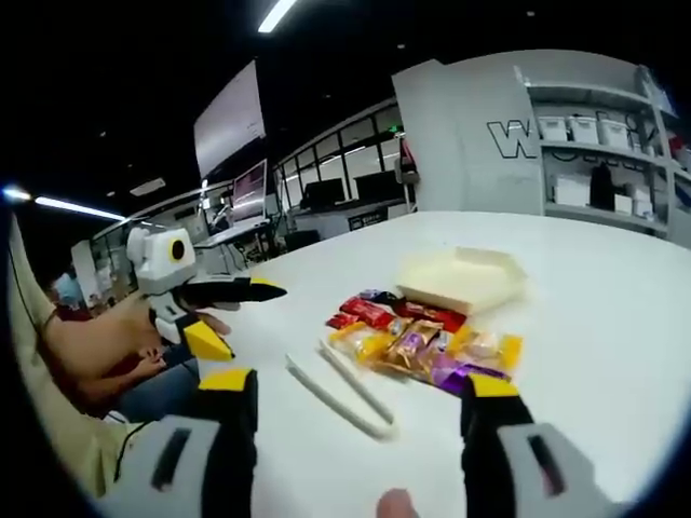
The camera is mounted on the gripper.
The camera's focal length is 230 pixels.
<question>Okay, the spot at (204, 369) versus the spot at (419, 104): which one's closer to the camera?</question>
<answer>the spot at (204, 369)</answer>
<question>Give the depth of the spot at (451, 198) relative to the camera. Report lengths in cm.</question>
<answer>approximately 239.0 centimetres</answer>
<question>Depth of the spot at (248, 390) from the viewer in cm?</question>
<answer>approximately 8.3 centimetres</answer>
<question>delta depth the spot at (311, 266) vs the spot at (544, 331) in cm?</question>
<answer>approximately 40.0 centimetres</answer>
<question>distance camera the spot at (173, 315)
Report lengths in cm.</question>
<answer>approximately 15.8 centimetres</answer>
<question>Estimate the distance that separates the spot at (248, 390) and the spot at (419, 104). Report lengths in cm.</question>
<answer>approximately 304.3 centimetres</answer>
<question>If I drew a straight line from the spot at (173, 315) to the spot at (544, 331), how long would it be in cm?</question>
<answer>approximately 38.4 centimetres</answer>
